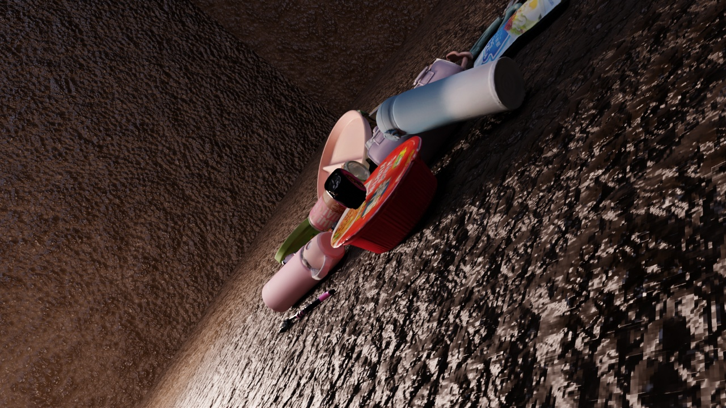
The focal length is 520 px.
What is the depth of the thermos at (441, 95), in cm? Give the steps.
Edges: (378, 128), (522, 78)
True size across the line of sight ≈ 20.5 cm
Apparent size = √((522 − 378)² + (128 − 78)²) = 152 px
Distance from the camera = focal length × true size ÷ apparent size = 520 × 20.5 ÷ 152 = 70.1 cm
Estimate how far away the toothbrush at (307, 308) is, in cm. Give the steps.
Edges: (278, 330), (333, 288)
True size across the line of sight ≈ 11.2 cm
Apparent size = √((333 − 278)² + (330 − 288)²) = 69 px
Distance from the camera = focal length × true size ÷ apparent size = 520 × 11.2 ÷ 69 = 84.4 cm
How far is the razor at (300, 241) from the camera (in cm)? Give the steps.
Edges: (275, 259), (312, 225)
True size across the line of sight ≈ 9.2 cm
Apparent size = √((312 − 275)² + (259 − 225)²) = 50 px
Distance from the camera = focal length × true size ÷ apparent size = 520 × 9.2 ÷ 50 = 95.7 cm
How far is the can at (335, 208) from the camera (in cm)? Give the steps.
Edges: (359, 162), (317, 230)
True size across the line of sight ≈ 14.6 cm
Apparent size = √((359 − 317)² + (230 − 162)²) = 80 px
Distance from the camera = focal length × true size ÷ apparent size = 520 × 14.6 ÷ 80 = 94.9 cm
